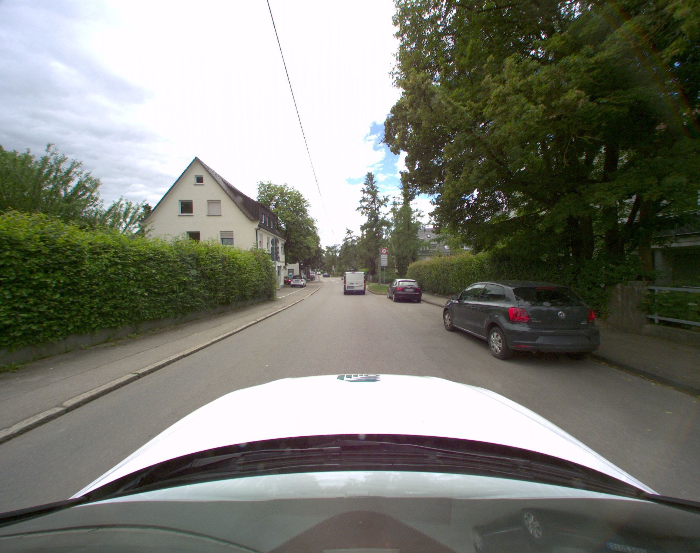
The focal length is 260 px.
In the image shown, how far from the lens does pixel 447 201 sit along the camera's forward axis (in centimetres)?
607

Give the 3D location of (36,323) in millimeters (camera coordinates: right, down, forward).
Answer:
(-5521, 837, 4541)

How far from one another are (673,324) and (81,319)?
12.4m

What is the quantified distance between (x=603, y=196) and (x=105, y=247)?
10473mm

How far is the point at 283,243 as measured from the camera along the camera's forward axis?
35703 millimetres

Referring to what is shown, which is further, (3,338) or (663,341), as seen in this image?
(663,341)

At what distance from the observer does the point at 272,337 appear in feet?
22.5

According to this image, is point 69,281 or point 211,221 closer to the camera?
point 69,281

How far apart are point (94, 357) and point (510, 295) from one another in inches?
305

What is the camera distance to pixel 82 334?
5375 mm

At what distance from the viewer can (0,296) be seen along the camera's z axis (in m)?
4.05

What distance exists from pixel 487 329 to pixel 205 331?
7.25 m

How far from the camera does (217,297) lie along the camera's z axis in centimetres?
1019

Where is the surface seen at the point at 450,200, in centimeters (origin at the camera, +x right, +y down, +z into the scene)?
(228, -174, 625)

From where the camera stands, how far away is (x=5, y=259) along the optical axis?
13.4ft

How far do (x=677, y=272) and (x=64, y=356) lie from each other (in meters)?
21.6

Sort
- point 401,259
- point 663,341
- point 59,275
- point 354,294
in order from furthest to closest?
1. point 401,259
2. point 354,294
3. point 663,341
4. point 59,275

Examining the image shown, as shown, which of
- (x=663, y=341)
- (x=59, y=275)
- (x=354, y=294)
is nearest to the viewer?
(x=59, y=275)

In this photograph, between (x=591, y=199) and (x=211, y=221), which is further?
(x=211, y=221)

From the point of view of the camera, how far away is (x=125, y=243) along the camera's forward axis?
6376 millimetres

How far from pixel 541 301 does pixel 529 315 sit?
325mm

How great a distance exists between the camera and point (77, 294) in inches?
205

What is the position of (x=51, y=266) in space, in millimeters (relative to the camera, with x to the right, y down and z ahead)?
(-5489, -160, 4741)
